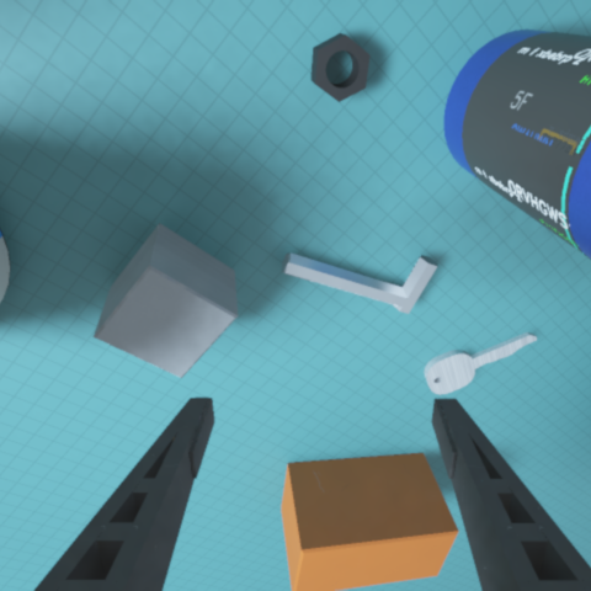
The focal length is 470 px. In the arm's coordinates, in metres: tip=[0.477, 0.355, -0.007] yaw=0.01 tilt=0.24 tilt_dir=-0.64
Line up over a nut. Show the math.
Nut: pixel (356, 72)
Going straight down, the gripper lands at: (281, 247)
Offset right in the image ≈ 0.026 m
Offset up in the image ≈ 0.061 m
Image right, in the arm's axes = (cos(yaw), sin(yaw)) = (cos(0.01), sin(0.01)) = (1.000, 0.010)
Image up, in the arm's axes = (-sin(yaw), cos(yaw)) = (-0.010, 1.000)
Move = offset right * image right + offset up * image up = 0.026 * (1.000, 0.010) + 0.061 * (-0.010, 1.000) = (0.025, 0.061) m
Target = tip + move = (0.477, 0.355) + (0.025, 0.061) = (0.502, 0.416) m
Distance to move = sqrt(0.025^2 + 0.061^2) = 0.066 m
Already lined up (within 0.02 m)? 0.066 >= 0.02, so no
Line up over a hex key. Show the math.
Hex key: pixel (363, 282)
Going straight down, the gripper lands at: (281, 247)
Offset right in the image ≈ 0.032 m
Offset up in the image ≈ -0.015 m
Image right, in the arm's axes = (cos(yaw), sin(yaw)) = (cos(0.01), sin(0.01)) = (1.000, 0.010)
Image up, in the arm's axes = (-sin(yaw), cos(yaw)) = (-0.010, 1.000)
Move = offset right * image right + offset up * image up = 0.032 * (1.000, 0.010) + (-0.015) * (-0.010, 1.000) = (0.032, -0.015) m
Target = tip + move = (0.477, 0.355) + (0.032, -0.015) = (0.509, 0.340) m
Distance to move = sqrt(0.032^2 + (-0.015)^2) = 0.035 m
Already lined up (within 0.02 m)? 0.035 >= 0.02, so no
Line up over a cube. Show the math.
Cube: pixel (169, 303)
Going straight down, the gripper lands at: (281, 247)
Offset right in the image ≈ -0.039 m
Offset up in the image ≈ 0.000 m
Image right, in the arm's axes = (cos(yaw), sin(yaw)) = (cos(0.01), sin(0.01)) = (1.000, 0.010)
Image up, in the arm's axes = (-sin(yaw), cos(yaw)) = (-0.010, 1.000)
Move = offset right * image right + offset up * image up = -0.039 * (1.000, 0.010) + 0.000 * (-0.010, 1.000) = (-0.039, 0.000) m
Target = tip + move = (0.477, 0.355) + (-0.039, 0.000) = (0.438, 0.355) m
Distance to move = sqrt((-0.039)^2 + 0.000^2) = 0.039 m
Already lined up (within 0.02 m)? 0.039 >= 0.02, so no
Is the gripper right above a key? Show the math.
Key: pixel (464, 366)
Going straight down, the gripper lands at: (281, 247)
Offset right in the image ≈ 0.086 m
Offset up in the image ≈ -0.072 m
Image right, in the arm's axes = (cos(yaw), sin(yaw)) = (cos(0.01), sin(0.01)) = (1.000, 0.010)
Image up, in the arm's axes = (-sin(yaw), cos(yaw)) = (-0.010, 1.000)
Move = offset right * image right + offset up * image up = 0.086 * (1.000, 0.010) + (-0.072) * (-0.010, 1.000) = (0.087, -0.071) m
Target = tip + move = (0.477, 0.355) + (0.087, -0.071) = (0.564, 0.284) m
Distance to move = sqrt(0.087^2 + (-0.071)^2) = 0.112 m
Lined up (within 0.02 m)? 0.112 >= 0.02, so no
